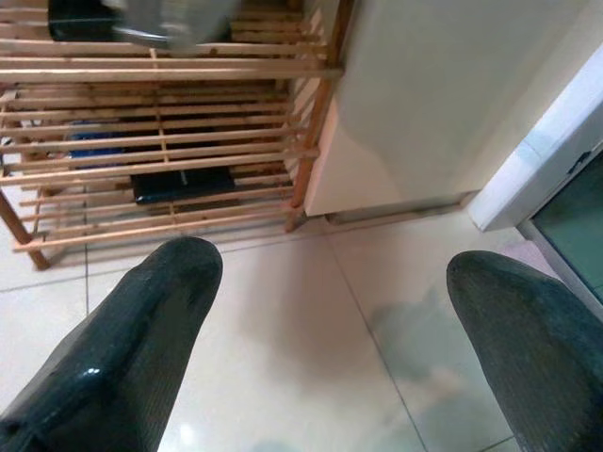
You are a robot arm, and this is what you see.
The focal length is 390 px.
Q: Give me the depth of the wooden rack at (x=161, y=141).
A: 714 mm
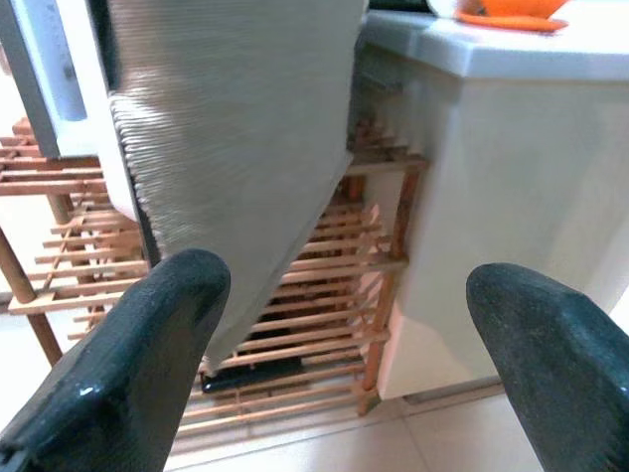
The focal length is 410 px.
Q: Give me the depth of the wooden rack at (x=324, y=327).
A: 866 mm
